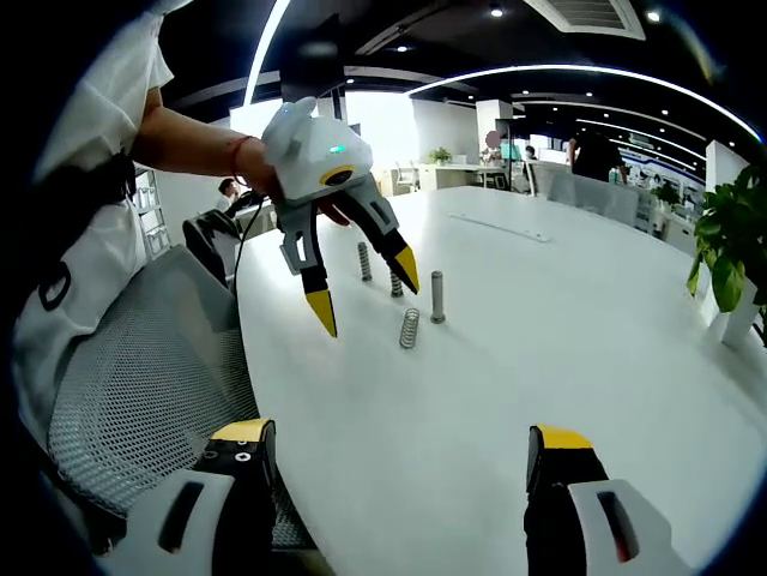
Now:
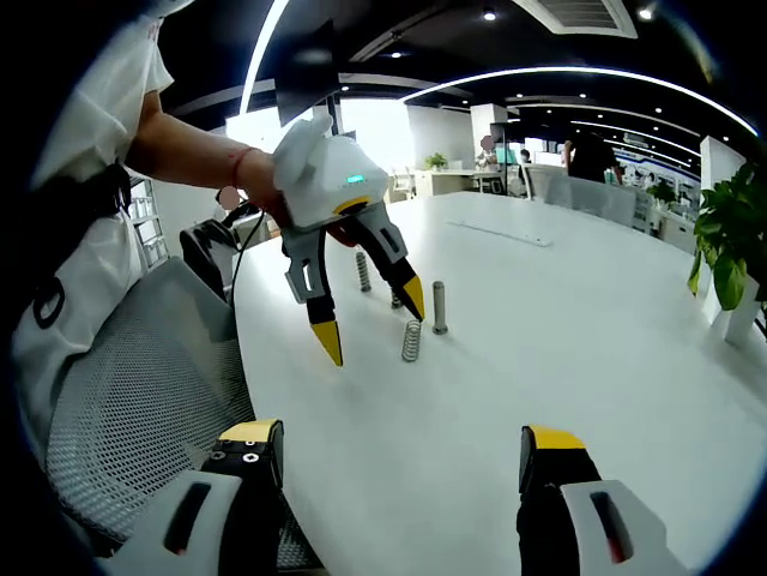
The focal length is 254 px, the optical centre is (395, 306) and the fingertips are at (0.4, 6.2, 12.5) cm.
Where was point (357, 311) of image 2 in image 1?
[356, 298]
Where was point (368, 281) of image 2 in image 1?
[369, 271]
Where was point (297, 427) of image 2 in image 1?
[295, 416]
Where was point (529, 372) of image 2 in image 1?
[527, 365]
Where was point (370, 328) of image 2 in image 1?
[369, 314]
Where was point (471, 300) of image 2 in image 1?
[470, 291]
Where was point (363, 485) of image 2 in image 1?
[359, 475]
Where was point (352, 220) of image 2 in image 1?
[343, 194]
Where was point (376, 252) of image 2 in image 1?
[368, 225]
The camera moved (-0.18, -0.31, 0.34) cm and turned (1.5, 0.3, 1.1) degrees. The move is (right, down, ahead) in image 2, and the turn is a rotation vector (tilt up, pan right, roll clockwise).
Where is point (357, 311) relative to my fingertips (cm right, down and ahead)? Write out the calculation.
Match in image 1: (356, 298)
Lens distortion: small
With the camera's turn undone = (356, 298) rotated by (-1.5, -0.3, -1.1) degrees = (355, 305)
Parallax in y = 305 - 311 = -6 px, too small to triangulate
Depth by eye ≈ 32.9 cm
Right of the camera = (x - centre x) · depth / focal length = (357 - 395) · 32.9 / 254 = -4.9 cm
Down from the camera = (y - centre y) · depth / focal length = (311 - 306) · 32.9 / 254 = 0.6 cm
From the fingertips = (right, down, depth) - fingertips = (-4.9, 0.6, 32.9) - (0.4, 6.2, 12.5) = (-5.3, -5.6, 20.4) cm
Between the fingers? no
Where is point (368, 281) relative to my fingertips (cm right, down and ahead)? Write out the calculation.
Match in image 1: (369, 271)
Lens distortion: small
With the camera's turn undone = (369, 271) rotated by (-1.5, -0.3, -1.1) degrees = (367, 278)
Parallax in y = 278 - 281 = -3 px, too small to triangulate
Depth by eye ≈ 37.0 cm
Right of the camera = (x - centre x) · depth / focal length = (368 - 395) · 37.0 / 254 = -3.9 cm
Down from the camera = (y - centre y) · depth / focal length = (281 - 306) · 37.0 / 254 = -3.6 cm
From the fingertips = (right, down, depth) - fingertips = (-3.9, -3.6, 37.0) - (0.4, 6.2, 12.5) = (-4.3, -9.8, 24.5) cm
Between the fingers? no
